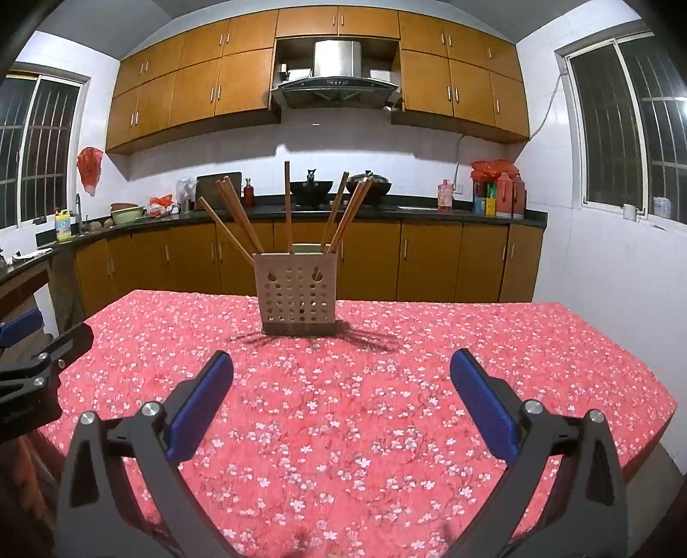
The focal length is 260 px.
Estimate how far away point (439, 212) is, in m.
1.637
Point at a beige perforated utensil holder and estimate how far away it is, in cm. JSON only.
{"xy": [296, 285], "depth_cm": 41.0}
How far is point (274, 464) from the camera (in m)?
0.199
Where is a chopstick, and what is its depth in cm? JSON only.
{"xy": [230, 198], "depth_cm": 33.8}
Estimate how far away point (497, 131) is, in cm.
159.6
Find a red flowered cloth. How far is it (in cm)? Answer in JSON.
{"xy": [344, 444], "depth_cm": 22.8}
